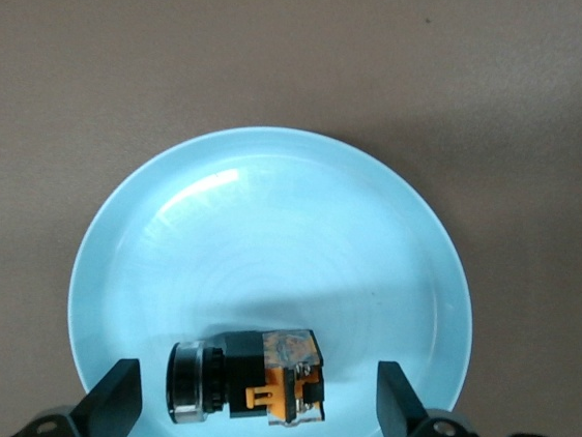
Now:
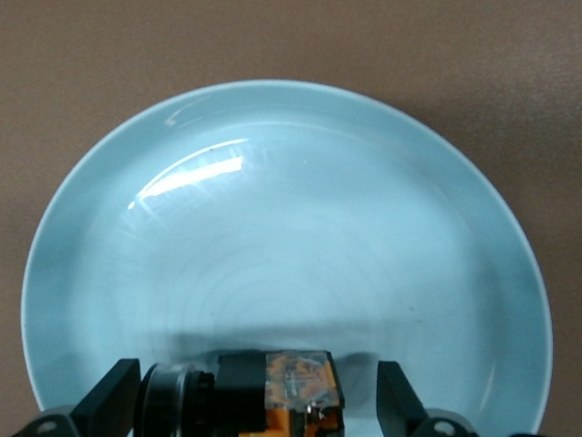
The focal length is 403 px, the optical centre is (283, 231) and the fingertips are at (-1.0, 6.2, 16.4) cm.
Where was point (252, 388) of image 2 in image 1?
[254, 356]
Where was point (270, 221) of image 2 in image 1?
[263, 229]
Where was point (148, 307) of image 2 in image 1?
[168, 299]
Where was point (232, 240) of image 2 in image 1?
[234, 245]
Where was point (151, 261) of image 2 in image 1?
[169, 264]
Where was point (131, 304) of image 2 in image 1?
[153, 298]
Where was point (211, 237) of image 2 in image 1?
[217, 243]
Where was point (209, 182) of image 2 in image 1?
[215, 201]
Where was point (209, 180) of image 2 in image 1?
[215, 199]
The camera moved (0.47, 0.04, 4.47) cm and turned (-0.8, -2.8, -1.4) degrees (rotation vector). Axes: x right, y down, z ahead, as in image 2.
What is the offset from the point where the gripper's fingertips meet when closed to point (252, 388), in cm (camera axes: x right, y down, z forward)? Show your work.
In image 1: (254, 356)
Lens distortion: small
Corrected for the turn = (254, 356) rotated by (0.8, 2.8, 1.4) degrees = (271, 349)
Shift in y = 349 − 388 = -39 px
Pixels from centre = 349 − 231 = 118 px
Depth = (focal length × move down − pixels from centre × move ahead) / shift = (403 × 0.04 − 118 × 4.47) / (-39) = (16.12 − 527.46) / (-39) = -511.34 / (-39) = 13.1 cm
Right of the camera = (x − centre x) × depth / focal length = (252 − 283) × 13.1 / 403 = -1.0 cm
Down from the camera = (y − centre y) × depth / focal length = (388 − 231) × 13.1 / 403 = 5.1 cm
Offset = (right, down, depth) − fingertips = (-1.0, 5.1, 13.1) − (-1.0, 6.2, 16.4) = (0.0, -1.1, -3.3) cm
Between the fingers? maybe
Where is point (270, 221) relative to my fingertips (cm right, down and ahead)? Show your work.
In image 1: (263, 229)
Lens distortion: small
Corrected for the turn = (263, 229) rotated by (0.8, 2.8, 1.4) degrees = (283, 223)
Shift in x = 283 − 270 = 13 px
Pixels from centre = 283 − 283 = 0 px
Depth = (focal length × move right − pixels from centre × move ahead) / shift = (403 × 0.47 − 0 × 4.47) / 13 = (189.41 − 0) / 13 = 189.41 / 13 = 14.6 cm
Right of the camera = (x − centre x) × depth / focal length = (270 − 283) × 14.6 / 403 = -0.5 cm
Down from the camera = (y − centre y) × depth / focal length = (221 − 231) × 14.6 / 403 = -0.4 cm
Offset = (right, down, depth) − fingertips = (-0.5, -0.4, 14.6) − (-1.0, 6.2, 16.4) = (0.5, -6.6, -1.8) cm
Between the fingers? no
